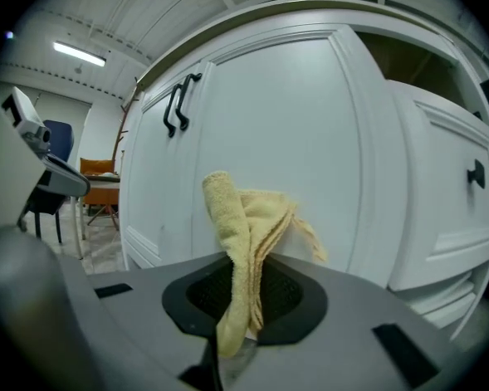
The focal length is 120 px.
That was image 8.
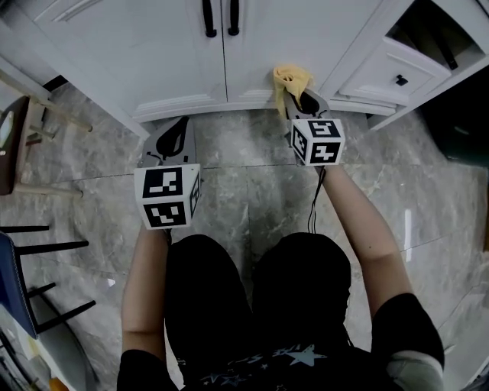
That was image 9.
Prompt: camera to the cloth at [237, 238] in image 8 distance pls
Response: Roughly 4 in.

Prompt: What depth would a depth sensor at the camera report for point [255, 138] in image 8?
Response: Roughly 5 in.

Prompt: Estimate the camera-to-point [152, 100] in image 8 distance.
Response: Roughly 10 in.

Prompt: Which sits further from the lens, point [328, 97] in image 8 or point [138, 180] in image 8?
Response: Point [138, 180] in image 8.

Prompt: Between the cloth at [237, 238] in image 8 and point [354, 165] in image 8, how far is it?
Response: Roughly 5 in.

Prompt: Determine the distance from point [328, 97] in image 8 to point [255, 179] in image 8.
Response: Roughly 5 in.

